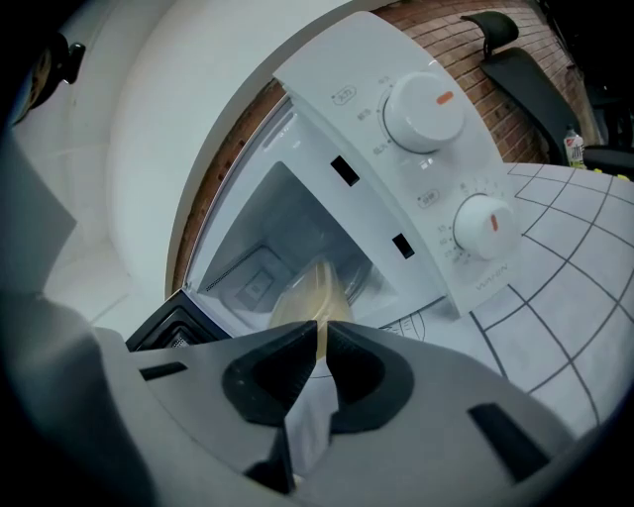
(1) camera to the point at (x=442, y=271) distance pls
Answer in mm. A rough figure will do.
Solution: 90 millimetres
(2) Check whether the point at (x=363, y=134) lies at a greater depth than the point at (x=267, y=245). Reply YES or NO.
Solution: NO
(3) What depth does the camera see the point at (x=398, y=178) at (mm)? A rough figure will do.
Solution: 72 millimetres
(4) How far from the camera would you say the point at (x=197, y=227) is (mm)? A rough figure will do.
Solution: 737 millimetres
(5) How far off is the point at (x=248, y=270) from whoever took this picture (mm)? A rough figure will do.
Solution: 369 millimetres
(6) Find the distance between the point at (x=431, y=322) and the point at (x=267, y=245). Answer in mm. A rough figure will do.
Solution: 439 millimetres
